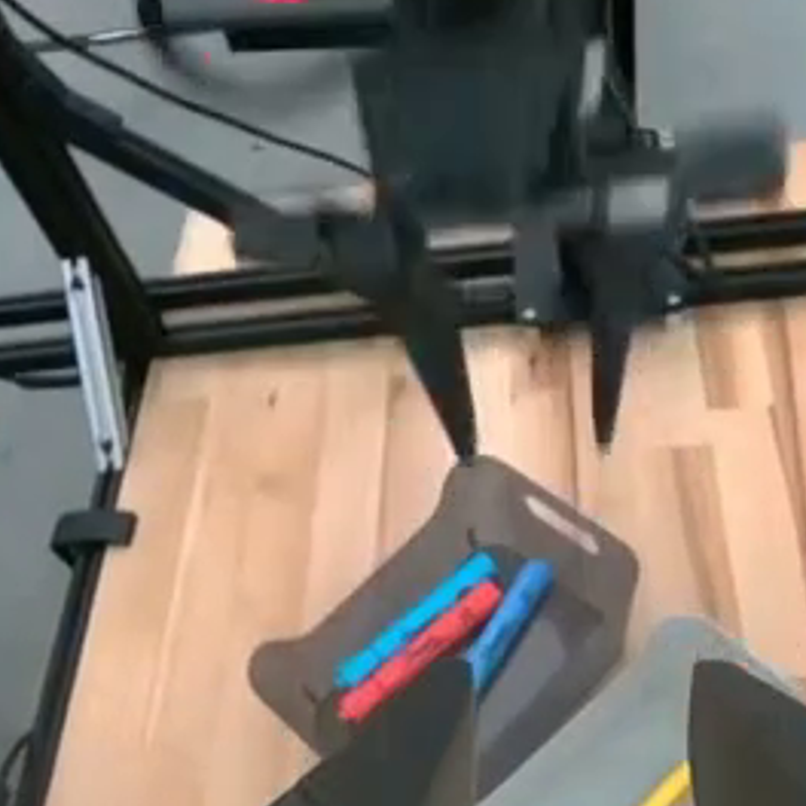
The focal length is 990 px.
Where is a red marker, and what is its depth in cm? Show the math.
Location: (459, 621)
Opposite edges: (346, 718), (497, 589)
Size in pixels = √((497 - 346)² + (718 - 589)²) = 199 px
Actual size ≈ 12.0 cm
Distance from the camera = focal length × actual size / size in pixels = 990 × 12.0 / 199 = 59.7 cm
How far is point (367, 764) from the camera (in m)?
0.077
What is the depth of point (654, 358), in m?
0.729
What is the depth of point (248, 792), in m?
0.584
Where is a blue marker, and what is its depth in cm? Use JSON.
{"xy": [526, 590], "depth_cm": 61.8}
